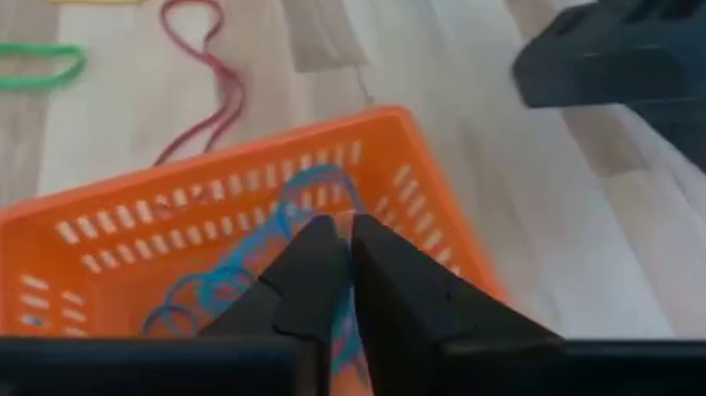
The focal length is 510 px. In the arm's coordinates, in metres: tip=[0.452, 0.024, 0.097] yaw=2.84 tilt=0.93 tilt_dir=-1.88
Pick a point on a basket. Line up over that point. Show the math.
Basket: pixel (93, 246)
Spot straight below the gripper: (318, 343)
Gap right in the image ~ -0.088 m
Gap up in the image ~ 0.029 m
Image right, in the arm's axes = (cos(yaw), sin(yaw)) = (cos(2.84), sin(2.84)) = (-0.955, 0.297)
Image up, in the arm's axes = (-sin(yaw), cos(yaw)) = (-0.297, -0.955)
Move = gap right * image right + gap up * image up = -0.088 * (-0.955, 0.297) + 0.029 * (-0.297, -0.955) = (0.075, -0.054) m
New position = tip + move = (0.452, 0.024) + (0.075, -0.054) = (0.527, -0.030) m
Distance to move = sqrt(0.075**2 + (-0.054)**2) = 0.092 m
Lined up before moving (within 0.02 m)? 0.092 >= 0.02, so no
